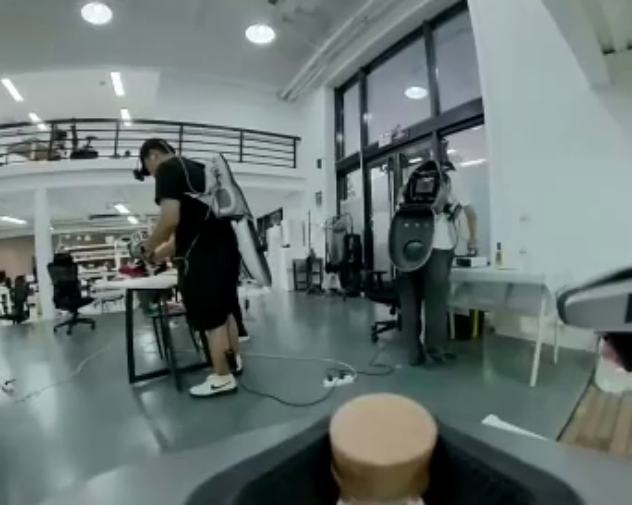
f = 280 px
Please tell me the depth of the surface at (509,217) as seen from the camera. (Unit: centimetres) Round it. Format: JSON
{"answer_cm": 252}
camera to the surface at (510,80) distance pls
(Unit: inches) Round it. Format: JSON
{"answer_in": 93}
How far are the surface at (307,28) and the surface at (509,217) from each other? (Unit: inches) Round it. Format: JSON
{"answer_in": 216}
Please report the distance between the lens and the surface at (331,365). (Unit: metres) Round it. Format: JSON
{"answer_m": 2.19}
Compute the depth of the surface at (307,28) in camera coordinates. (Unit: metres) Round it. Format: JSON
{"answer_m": 5.11}
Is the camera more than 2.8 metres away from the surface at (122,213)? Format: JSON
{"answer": true}
